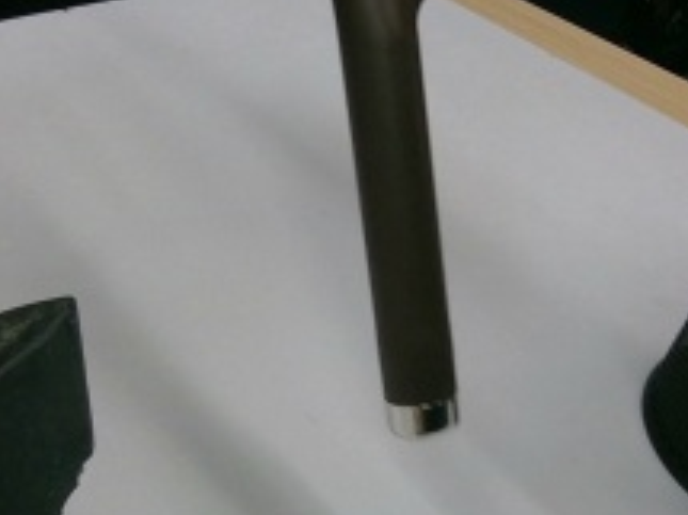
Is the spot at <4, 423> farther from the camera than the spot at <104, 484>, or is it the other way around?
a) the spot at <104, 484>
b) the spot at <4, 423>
a
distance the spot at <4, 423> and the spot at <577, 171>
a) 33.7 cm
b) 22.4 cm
a
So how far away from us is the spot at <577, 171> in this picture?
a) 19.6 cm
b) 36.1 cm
b
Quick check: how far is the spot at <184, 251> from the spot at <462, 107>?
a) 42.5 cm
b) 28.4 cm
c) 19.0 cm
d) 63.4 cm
c
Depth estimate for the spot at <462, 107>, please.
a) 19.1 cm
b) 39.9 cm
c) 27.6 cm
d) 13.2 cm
b
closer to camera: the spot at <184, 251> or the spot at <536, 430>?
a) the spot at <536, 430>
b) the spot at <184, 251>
a
